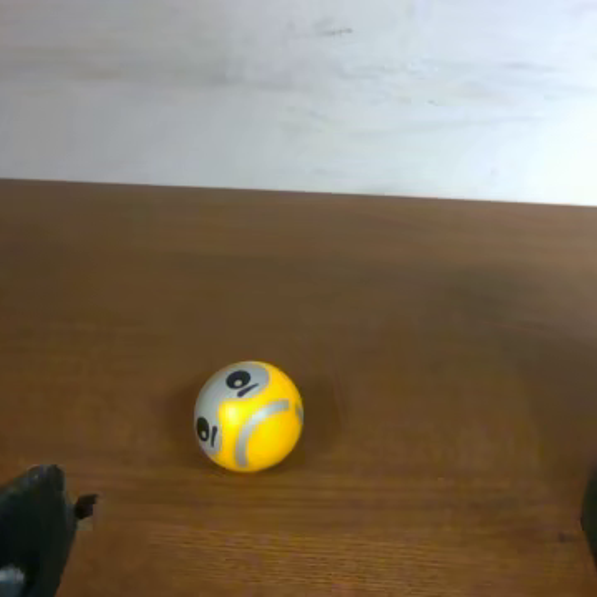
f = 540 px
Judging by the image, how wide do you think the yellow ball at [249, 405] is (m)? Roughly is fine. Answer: ~0.06 m.
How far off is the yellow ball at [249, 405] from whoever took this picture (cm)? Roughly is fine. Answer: ~27 cm.
